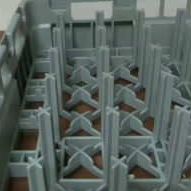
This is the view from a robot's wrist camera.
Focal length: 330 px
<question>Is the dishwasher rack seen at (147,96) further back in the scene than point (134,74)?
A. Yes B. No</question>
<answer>B</answer>
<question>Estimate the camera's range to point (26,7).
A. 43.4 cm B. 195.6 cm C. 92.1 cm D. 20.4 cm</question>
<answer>A</answer>
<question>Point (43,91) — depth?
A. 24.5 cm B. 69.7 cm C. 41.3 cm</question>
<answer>C</answer>
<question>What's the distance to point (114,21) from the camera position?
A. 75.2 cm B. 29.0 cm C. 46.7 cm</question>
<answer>C</answer>
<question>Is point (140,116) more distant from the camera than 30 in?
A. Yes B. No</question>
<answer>B</answer>
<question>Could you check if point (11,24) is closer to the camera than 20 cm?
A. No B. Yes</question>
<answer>A</answer>
